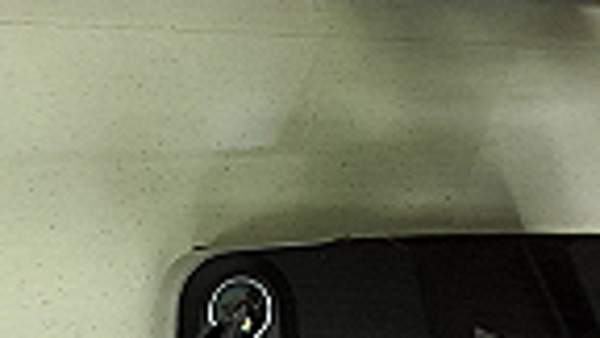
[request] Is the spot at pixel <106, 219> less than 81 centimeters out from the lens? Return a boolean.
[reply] True
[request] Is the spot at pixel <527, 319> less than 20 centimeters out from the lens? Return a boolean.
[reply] False
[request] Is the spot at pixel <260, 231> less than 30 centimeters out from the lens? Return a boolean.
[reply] False
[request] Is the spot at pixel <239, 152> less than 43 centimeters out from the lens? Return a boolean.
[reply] False
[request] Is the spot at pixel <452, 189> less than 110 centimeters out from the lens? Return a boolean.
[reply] True
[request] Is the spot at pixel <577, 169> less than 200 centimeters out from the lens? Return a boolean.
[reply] True
